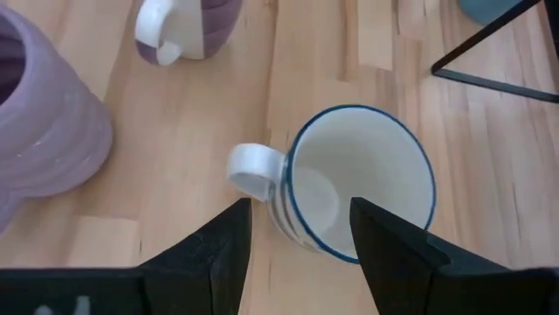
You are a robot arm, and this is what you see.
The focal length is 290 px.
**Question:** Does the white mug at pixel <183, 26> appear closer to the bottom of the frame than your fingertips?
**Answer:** No

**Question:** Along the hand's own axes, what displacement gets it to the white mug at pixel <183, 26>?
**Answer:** Left: 7.7 centimetres; up: 7.3 centimetres; forward: 12.4 centimetres

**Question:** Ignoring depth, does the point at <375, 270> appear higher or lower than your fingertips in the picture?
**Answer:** Lower

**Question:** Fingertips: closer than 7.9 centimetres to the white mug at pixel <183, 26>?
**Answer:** No

